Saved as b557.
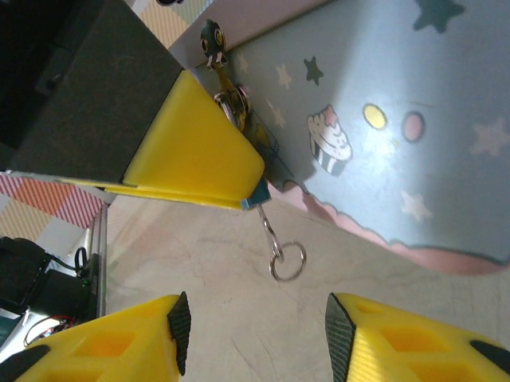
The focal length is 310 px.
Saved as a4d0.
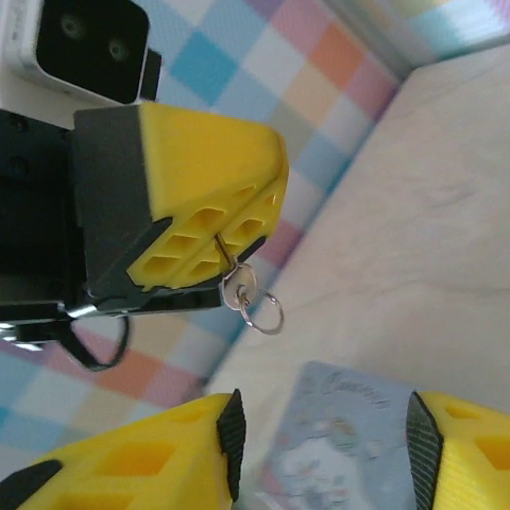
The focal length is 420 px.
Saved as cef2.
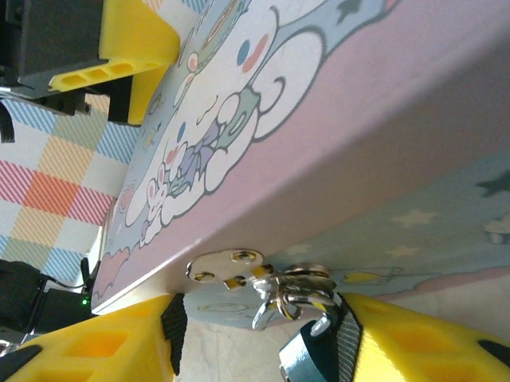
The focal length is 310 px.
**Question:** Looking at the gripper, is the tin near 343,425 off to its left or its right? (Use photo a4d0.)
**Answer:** Pretty sure it's right.

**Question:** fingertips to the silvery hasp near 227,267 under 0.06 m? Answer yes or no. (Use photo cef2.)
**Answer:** Yes.

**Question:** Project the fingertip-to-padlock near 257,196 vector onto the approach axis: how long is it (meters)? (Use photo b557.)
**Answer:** Looks like 0.025 m.

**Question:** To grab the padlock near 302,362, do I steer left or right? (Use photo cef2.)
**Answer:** I'd say right.

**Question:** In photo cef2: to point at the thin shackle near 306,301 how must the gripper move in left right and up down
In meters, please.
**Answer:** It needs 0.013 m right and 0.012 m up.

